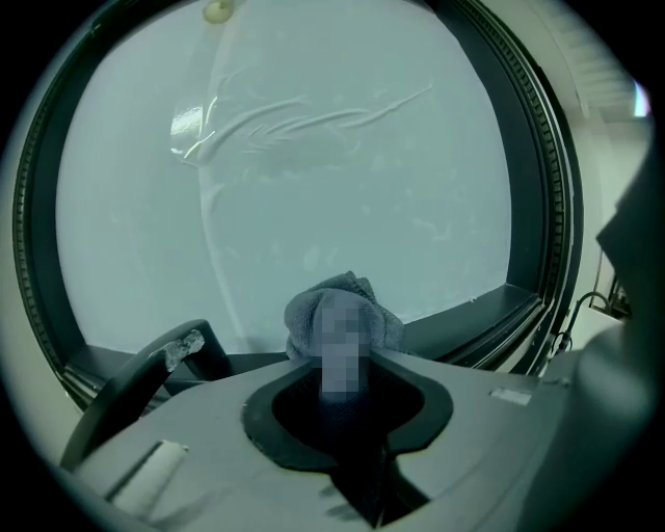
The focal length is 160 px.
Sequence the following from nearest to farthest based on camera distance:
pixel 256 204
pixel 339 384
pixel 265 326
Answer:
pixel 339 384
pixel 256 204
pixel 265 326

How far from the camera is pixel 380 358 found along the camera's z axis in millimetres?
82

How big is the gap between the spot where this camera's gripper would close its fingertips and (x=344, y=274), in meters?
0.05

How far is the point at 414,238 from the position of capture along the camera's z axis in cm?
13.5

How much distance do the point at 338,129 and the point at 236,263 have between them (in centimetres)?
13.4

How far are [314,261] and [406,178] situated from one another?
0.11 metres

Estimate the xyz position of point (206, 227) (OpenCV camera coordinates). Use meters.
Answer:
(-0.099, -0.031, 0.100)

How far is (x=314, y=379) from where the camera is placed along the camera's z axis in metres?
0.08

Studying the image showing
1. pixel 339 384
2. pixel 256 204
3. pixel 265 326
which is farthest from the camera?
pixel 265 326

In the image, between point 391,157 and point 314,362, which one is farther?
point 391,157

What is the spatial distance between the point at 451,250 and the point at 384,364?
14.2 centimetres

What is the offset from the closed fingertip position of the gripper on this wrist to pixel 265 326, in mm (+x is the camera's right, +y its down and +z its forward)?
(-68, -1, 16)

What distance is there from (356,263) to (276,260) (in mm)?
64

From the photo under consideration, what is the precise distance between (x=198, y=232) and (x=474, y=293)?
1.037ft

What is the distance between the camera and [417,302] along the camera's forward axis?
153 millimetres

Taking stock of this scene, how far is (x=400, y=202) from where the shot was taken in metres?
0.12

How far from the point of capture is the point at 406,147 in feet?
0.37

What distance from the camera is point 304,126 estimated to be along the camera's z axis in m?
0.10

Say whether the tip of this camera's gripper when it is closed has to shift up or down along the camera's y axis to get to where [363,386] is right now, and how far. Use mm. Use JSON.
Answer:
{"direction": "down", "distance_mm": 21}

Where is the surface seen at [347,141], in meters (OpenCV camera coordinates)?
(0.011, -0.100, 0.105)

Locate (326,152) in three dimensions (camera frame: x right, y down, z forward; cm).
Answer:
(-0.6, -8.9, 10.5)

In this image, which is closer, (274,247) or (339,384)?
(339,384)

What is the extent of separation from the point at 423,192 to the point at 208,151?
187mm

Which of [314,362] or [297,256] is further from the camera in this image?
[297,256]

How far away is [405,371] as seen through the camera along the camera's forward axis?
6.6cm

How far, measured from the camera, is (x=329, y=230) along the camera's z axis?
119mm

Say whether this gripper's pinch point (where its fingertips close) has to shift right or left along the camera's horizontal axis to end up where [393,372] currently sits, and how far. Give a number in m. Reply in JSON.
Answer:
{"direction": "right", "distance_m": 0.022}
